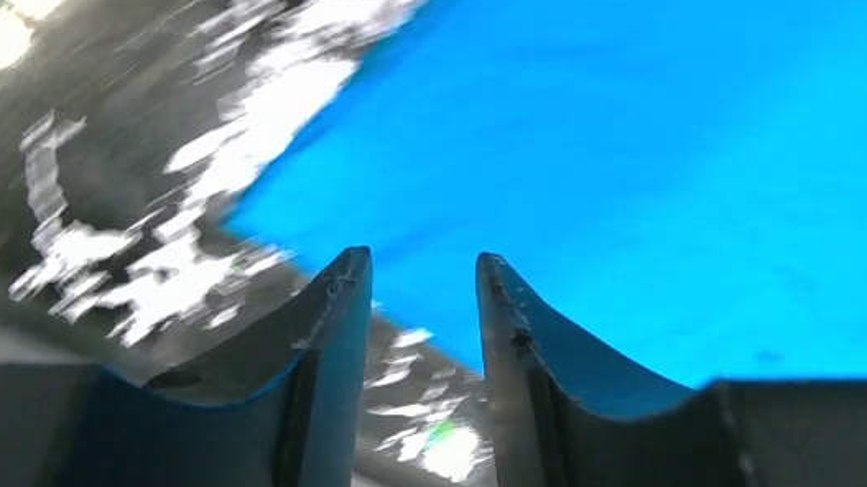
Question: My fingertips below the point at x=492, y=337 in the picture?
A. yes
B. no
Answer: B

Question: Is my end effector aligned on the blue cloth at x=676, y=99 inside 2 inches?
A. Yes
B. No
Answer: B

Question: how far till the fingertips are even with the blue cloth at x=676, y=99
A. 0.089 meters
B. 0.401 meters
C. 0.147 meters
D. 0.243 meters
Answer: A

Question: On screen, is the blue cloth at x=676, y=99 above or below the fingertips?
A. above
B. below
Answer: A

